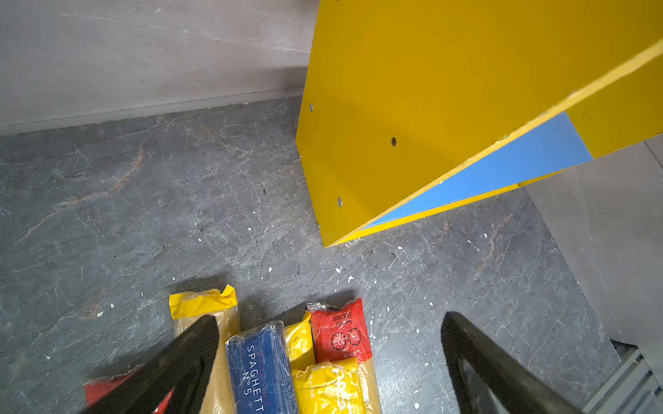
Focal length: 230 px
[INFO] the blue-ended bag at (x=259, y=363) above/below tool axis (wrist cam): down 20.5 centimeters
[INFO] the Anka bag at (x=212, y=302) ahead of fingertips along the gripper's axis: 15.5 centimeters
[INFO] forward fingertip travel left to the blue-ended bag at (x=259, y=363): 10.5 centimeters
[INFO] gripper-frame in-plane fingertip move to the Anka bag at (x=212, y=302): left 15.3 centimeters; down 16.7 centimeters
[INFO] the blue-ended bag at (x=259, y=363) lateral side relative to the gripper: left
